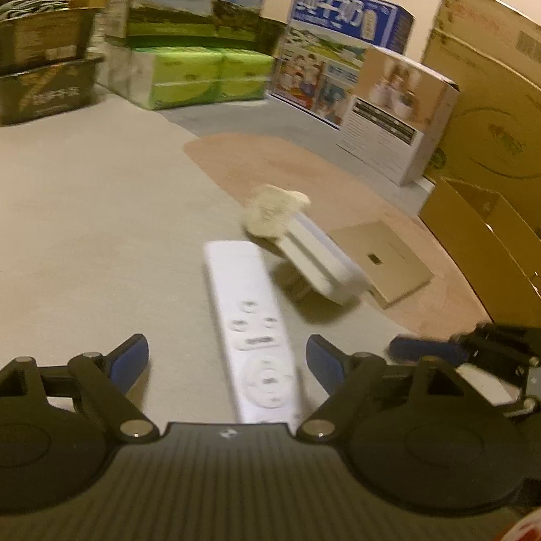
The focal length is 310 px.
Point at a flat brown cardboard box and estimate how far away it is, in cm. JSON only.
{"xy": [382, 260], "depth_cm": 25.9}
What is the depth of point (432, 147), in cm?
40.6
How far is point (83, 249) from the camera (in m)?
0.217
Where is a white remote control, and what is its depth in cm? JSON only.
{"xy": [253, 329], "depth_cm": 17.8}
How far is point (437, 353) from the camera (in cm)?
15.8
